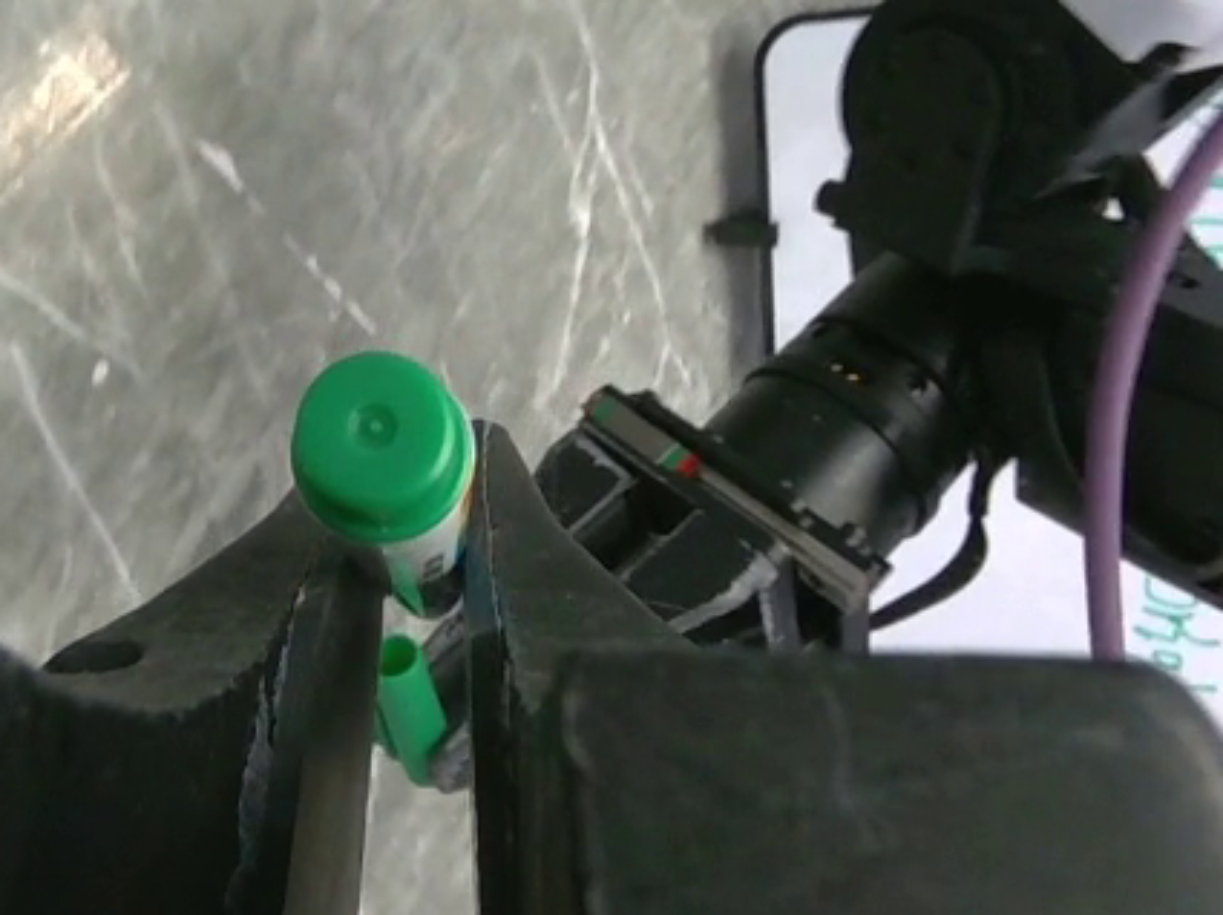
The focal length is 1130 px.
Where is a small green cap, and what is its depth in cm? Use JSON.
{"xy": [378, 430], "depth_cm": 10.1}
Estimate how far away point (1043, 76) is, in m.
0.25
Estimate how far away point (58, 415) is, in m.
0.40
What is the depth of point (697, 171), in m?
0.58
